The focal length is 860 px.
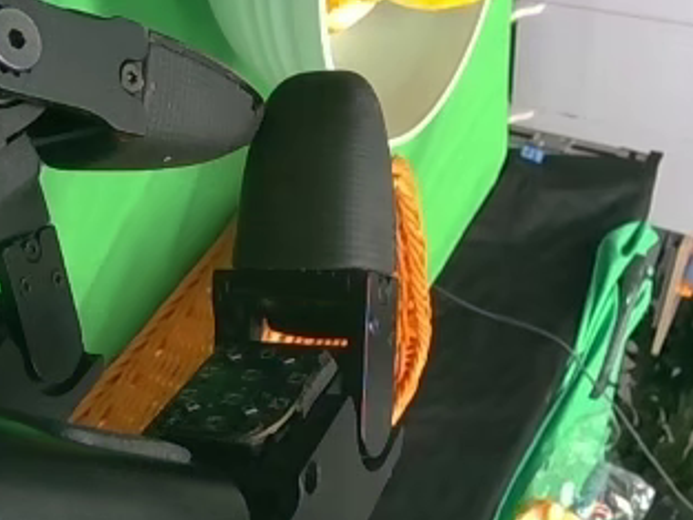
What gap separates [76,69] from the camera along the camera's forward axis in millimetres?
121

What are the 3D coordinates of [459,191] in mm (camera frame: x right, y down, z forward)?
(100, -61, 794)

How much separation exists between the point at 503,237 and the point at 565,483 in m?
0.35

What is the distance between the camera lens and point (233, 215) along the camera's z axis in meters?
0.47

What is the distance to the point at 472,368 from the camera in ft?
3.58

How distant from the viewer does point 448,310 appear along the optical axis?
1146 mm

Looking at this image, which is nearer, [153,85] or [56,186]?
[153,85]

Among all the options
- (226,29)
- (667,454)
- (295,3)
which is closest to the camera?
(295,3)

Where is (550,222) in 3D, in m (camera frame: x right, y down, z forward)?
(0.280, -0.051, 1.229)

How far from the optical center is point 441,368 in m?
1.09

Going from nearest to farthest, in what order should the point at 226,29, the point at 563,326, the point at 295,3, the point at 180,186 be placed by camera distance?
the point at 295,3 → the point at 226,29 → the point at 180,186 → the point at 563,326

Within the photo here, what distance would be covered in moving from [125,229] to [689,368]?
433.3 cm

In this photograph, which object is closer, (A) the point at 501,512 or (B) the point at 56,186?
(B) the point at 56,186

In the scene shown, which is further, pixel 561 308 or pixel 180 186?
pixel 561 308

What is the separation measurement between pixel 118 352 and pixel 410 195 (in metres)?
0.18

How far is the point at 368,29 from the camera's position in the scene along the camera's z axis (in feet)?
1.61

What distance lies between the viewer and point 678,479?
13.569 feet

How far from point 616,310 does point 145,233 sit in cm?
93.0

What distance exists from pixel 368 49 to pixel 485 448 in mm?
651

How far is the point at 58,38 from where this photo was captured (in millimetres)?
117

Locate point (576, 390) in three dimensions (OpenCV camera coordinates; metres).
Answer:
(0.290, 0.167, 1.117)

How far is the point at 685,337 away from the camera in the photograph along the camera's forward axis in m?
4.33

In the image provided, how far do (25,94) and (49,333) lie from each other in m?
0.07
